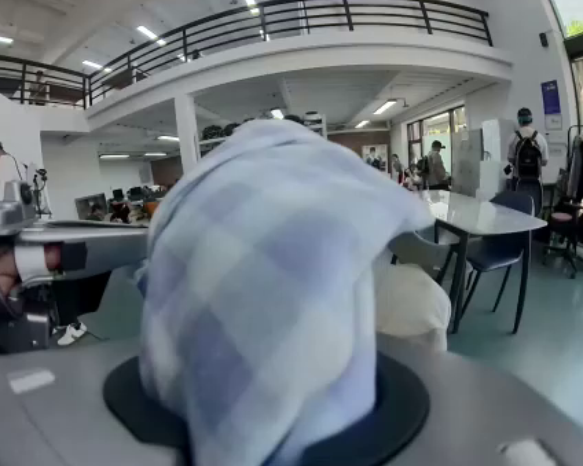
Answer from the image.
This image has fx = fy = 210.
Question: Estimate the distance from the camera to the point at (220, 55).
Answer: Its depth is about 2.18 meters.

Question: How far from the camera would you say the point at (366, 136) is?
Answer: It's 6.38 meters away.

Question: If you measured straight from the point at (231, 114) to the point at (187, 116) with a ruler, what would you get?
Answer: ~2.37 meters

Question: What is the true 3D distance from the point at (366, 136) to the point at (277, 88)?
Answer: They're about 4.06 meters apart.

